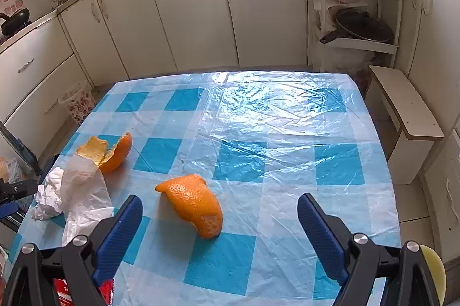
(1) Please tell me whether the crumpled white tissue at pixel <49, 197> or the flowered waste bin at pixel <78, 104> is farther from the camera.
Solution: From the camera's viewpoint, the farther of the crumpled white tissue at pixel <49, 197> and the flowered waste bin at pixel <78, 104> is the flowered waste bin.
(2) How far is the blue-checked plastic cloth at pixel <271, 124> from me, looking through this camera? A rough figure will do.
Solution: The distance from the camera to the blue-checked plastic cloth at pixel <271, 124> is 10 in.
(3) Estimate the distance that separates the flowered waste bin at pixel <78, 104> and the crumpled white tissue at pixel <49, 197>. A rough figure will do.
Solution: From the flowered waste bin at pixel <78, 104> to the crumpled white tissue at pixel <49, 197> it is 40 in.
(4) Length of the straight line joining the blue-checked plastic cloth at pixel <271, 124> and the smaller orange peel at pixel <195, 202>? A rough figure will do.
Solution: Straight-line distance, the blue-checked plastic cloth at pixel <271, 124> to the smaller orange peel at pixel <195, 202>: 6 in.
